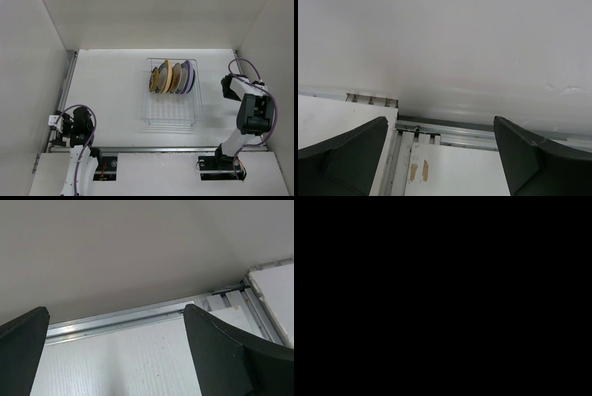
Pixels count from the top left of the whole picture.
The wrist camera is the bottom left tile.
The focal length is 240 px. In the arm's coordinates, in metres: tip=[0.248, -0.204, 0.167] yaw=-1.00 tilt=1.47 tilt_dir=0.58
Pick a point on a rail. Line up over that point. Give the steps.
Rail: pixel (123, 319)
Where the gripper would land: (129, 368)
Error right in the picture ~ -0.007 m
Error up in the picture ~ 0.061 m
Picture right, in the arm's axes = (cos(yaw), sin(yaw)) = (cos(-1.00), sin(-1.00)) = (0.540, -0.841)
Picture up, in the arm's axes = (-sin(yaw), cos(yaw)) = (0.841, 0.540)
Move = error right * picture right + error up * picture up = -0.007 * (0.540, -0.841) + 0.061 * (0.841, 0.540) = (0.048, 0.039) m
Target = tip + move = (0.248, -0.204) + (0.048, 0.039) = (0.296, -0.165) m
Distance to move = sqrt(0.048**2 + 0.039**2) = 0.062 m
Lined up to begin with (within 0.02 m)? 0.062 >= 0.02, so no
